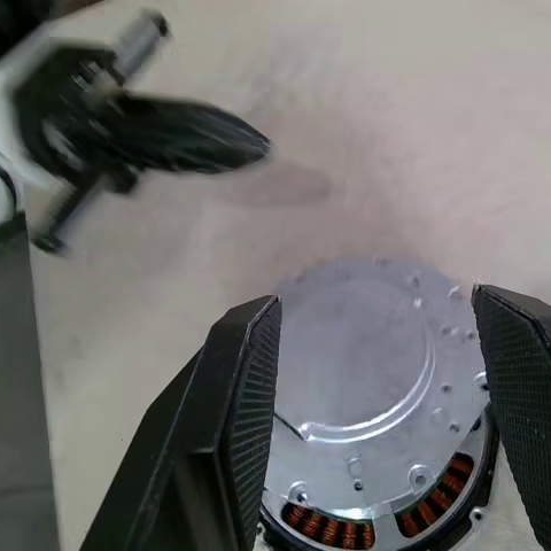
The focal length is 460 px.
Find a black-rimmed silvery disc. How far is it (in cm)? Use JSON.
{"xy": [393, 418], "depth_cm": 14.5}
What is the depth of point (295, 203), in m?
0.24
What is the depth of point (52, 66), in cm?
18.8
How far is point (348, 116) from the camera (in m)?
0.27
